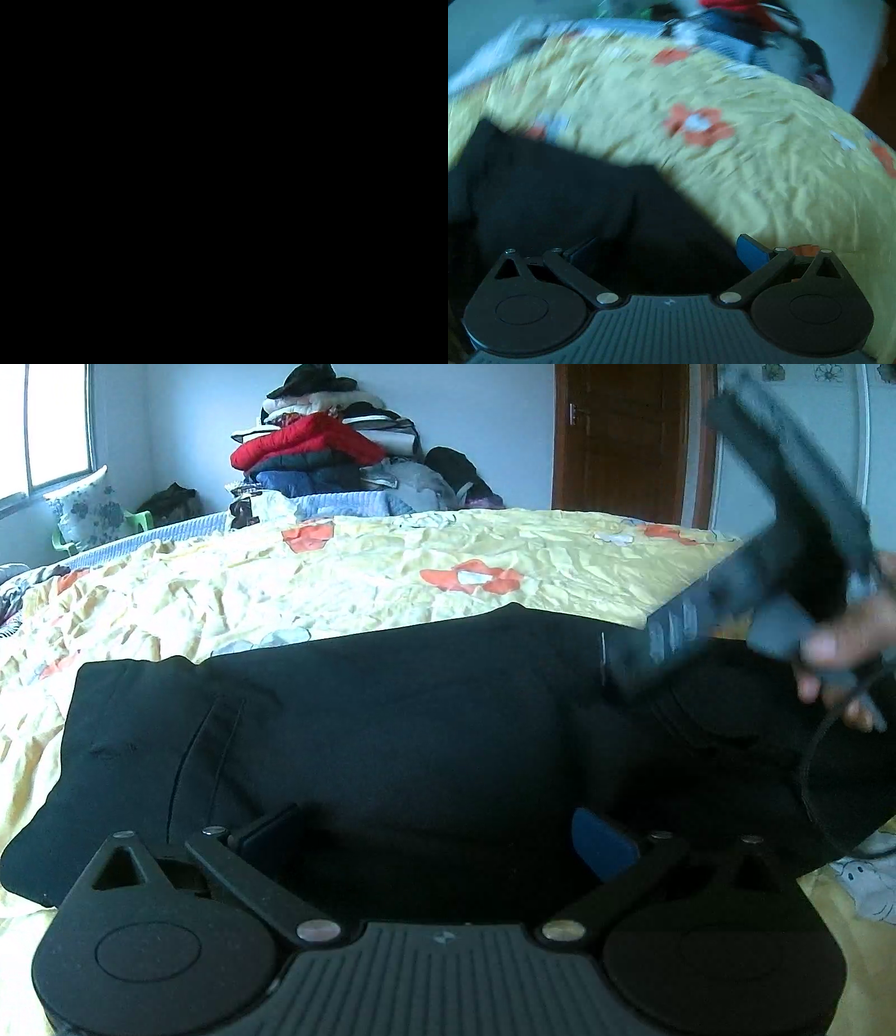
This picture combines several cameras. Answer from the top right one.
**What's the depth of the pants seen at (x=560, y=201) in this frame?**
13.5 centimetres

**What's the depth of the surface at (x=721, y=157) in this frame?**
21.6 centimetres

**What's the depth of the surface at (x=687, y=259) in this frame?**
12.2 centimetres

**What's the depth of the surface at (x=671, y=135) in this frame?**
23.4 centimetres

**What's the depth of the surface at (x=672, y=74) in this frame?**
35.6 centimetres

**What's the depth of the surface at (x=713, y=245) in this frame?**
13.3 centimetres

